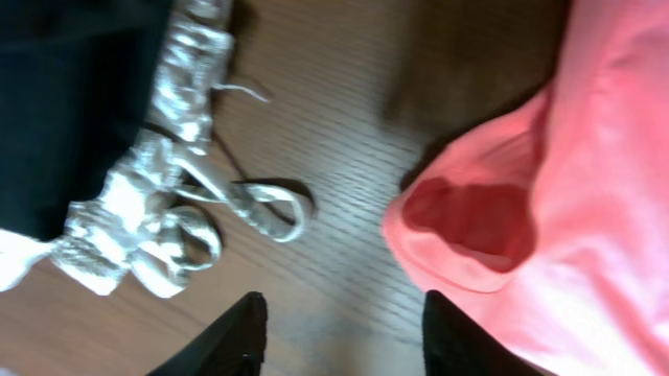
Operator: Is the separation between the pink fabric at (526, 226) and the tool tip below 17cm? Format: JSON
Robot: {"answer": true}
